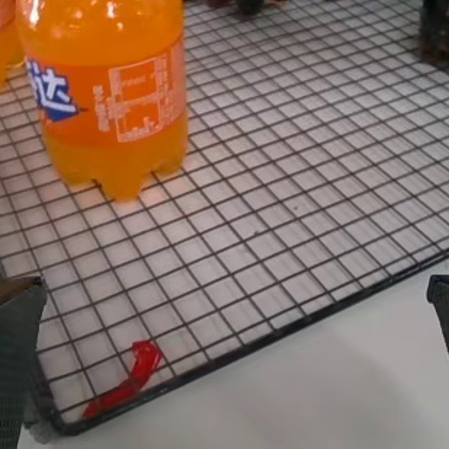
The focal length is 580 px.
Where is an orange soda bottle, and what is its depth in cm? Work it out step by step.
Position in the image: (106, 48)
Edges: (24, 48), (181, 32)
Apparent span = √((181 − 24)² + (48 − 32)²) = 158 px
True span ≈ 5.6 cm
Depth = focal length × true span ÷ apparent span = 580 × 5.6 ÷ 158 = 20.6 cm
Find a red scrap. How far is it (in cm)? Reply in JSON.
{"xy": [143, 368], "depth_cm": 18.8}
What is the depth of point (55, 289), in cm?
21.4
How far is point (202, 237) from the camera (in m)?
0.230
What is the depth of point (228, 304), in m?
0.205
